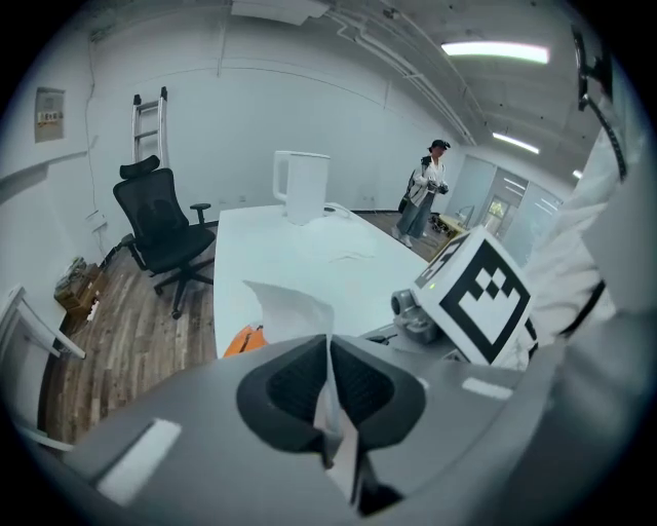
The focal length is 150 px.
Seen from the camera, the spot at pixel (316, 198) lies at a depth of 49.5 centimeters.
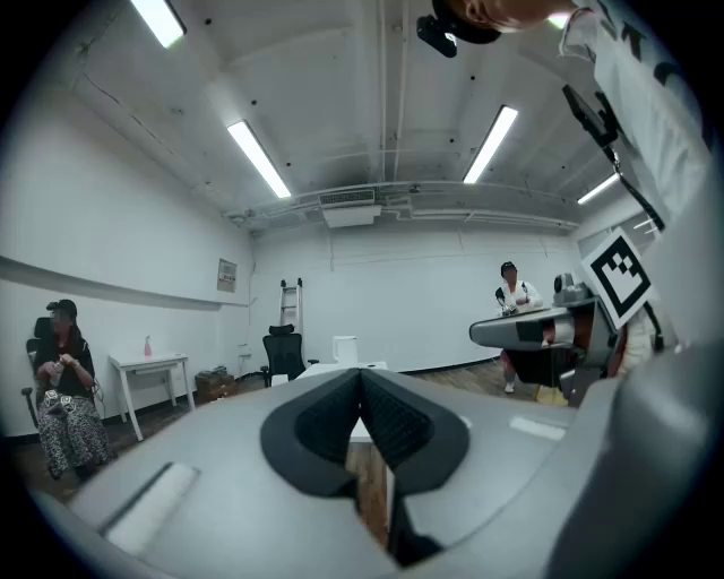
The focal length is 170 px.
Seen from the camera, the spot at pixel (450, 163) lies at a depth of 216.4 centimeters.
